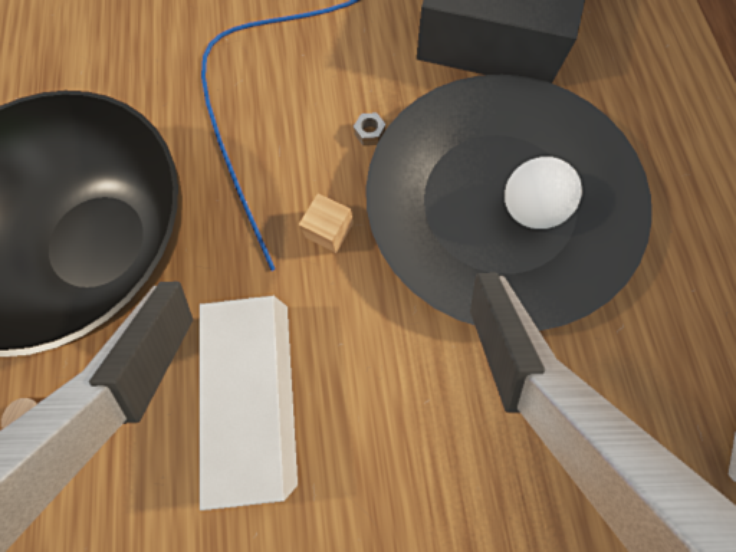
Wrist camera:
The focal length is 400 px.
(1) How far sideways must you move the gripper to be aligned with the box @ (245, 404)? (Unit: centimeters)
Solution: 5.4 centimeters to the left.
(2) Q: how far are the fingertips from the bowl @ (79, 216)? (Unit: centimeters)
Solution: 26.1 centimeters.
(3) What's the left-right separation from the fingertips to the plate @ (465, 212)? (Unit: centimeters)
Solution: 7.7 centimeters to the right.
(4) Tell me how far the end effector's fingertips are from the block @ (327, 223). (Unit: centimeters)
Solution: 15.0 centimeters.
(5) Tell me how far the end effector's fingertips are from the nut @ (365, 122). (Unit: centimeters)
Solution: 21.6 centimeters.
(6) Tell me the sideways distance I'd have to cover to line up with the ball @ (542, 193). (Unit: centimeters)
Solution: 11.0 centimeters to the right.
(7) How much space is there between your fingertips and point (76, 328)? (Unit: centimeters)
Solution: 21.1 centimeters.
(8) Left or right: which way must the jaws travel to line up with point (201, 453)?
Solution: Left.
